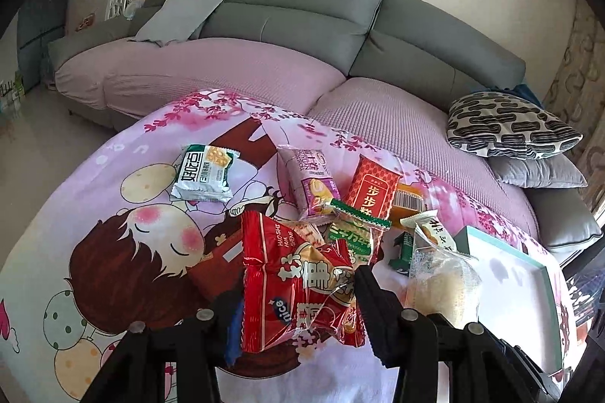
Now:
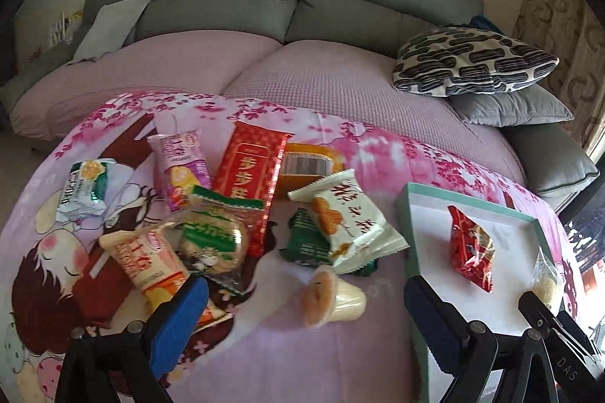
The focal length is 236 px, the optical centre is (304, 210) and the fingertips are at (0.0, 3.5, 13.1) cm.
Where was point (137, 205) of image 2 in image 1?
[263, 202]
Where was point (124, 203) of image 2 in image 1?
[250, 197]
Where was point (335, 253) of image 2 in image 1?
[433, 265]
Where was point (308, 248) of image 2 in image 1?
[413, 260]
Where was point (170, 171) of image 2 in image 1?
[309, 181]
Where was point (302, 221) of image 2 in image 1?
[408, 241]
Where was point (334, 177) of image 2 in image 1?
[426, 213]
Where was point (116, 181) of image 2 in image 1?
[239, 174]
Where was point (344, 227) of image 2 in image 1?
[438, 249]
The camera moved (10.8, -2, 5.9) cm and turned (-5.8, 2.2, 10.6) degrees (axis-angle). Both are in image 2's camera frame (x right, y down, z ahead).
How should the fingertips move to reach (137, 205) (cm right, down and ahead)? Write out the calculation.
Same point in image 1: (263, 202)
Lens distortion: too large to triangulate
Depth ≈ 18.9 cm
Right of the camera ≈ -16.5 cm
Down from the camera ≈ -0.5 cm
From the fingertips = (right, down, depth) - fingertips = (-16.5, -0.5, 18.9) - (0.0, 3.5, 13.1) = (-16.5, -4.0, 5.8) cm
Would closing now pinch that exact spot? no
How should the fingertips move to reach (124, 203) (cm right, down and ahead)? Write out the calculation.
Same point in image 1: (250, 197)
Lens distortion: too large to triangulate
Depth ≈ 18.5 cm
Right of the camera ≈ -18.0 cm
Down from the camera ≈ -0.7 cm
From the fingertips = (right, down, depth) - fingertips = (-18.0, -0.7, 18.5) - (0.0, 3.5, 13.1) = (-18.0, -4.2, 5.4) cm
Would closing now pinch that exact spot? no
